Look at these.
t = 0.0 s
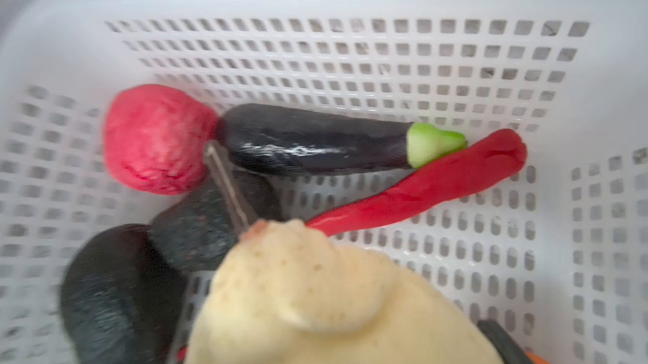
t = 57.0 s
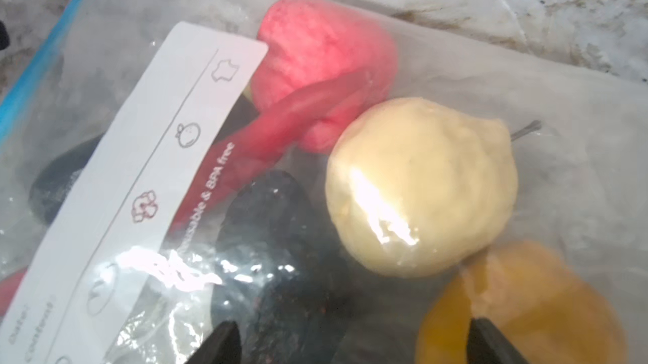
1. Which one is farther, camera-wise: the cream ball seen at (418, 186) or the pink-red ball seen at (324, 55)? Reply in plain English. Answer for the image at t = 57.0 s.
The pink-red ball, it's more distant.
